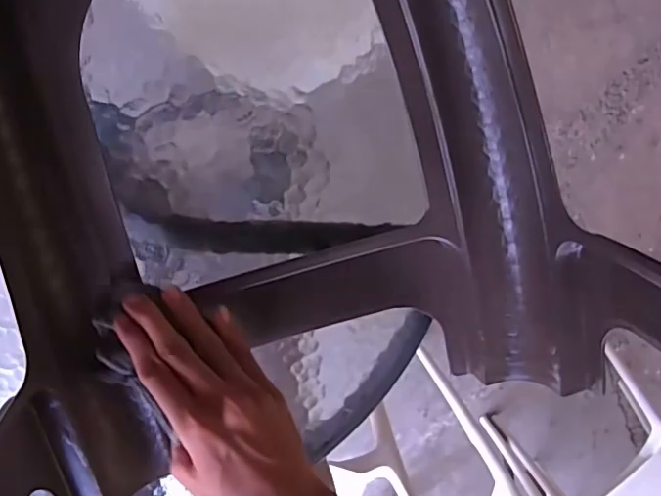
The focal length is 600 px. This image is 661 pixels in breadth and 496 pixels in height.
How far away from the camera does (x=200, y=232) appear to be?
0.39 m

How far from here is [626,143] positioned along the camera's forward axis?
1.41 m

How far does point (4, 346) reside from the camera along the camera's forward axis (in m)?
0.37

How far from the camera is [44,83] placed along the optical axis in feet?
0.99

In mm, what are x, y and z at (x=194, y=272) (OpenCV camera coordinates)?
(-91, 16, 398)

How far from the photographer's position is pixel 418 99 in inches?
14.12

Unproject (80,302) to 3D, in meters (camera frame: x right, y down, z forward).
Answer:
(-0.154, 0.033, 0.349)

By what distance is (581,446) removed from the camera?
1.90 m

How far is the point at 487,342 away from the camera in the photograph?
0.44 metres

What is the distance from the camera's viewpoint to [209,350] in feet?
1.17

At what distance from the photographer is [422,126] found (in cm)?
36.6
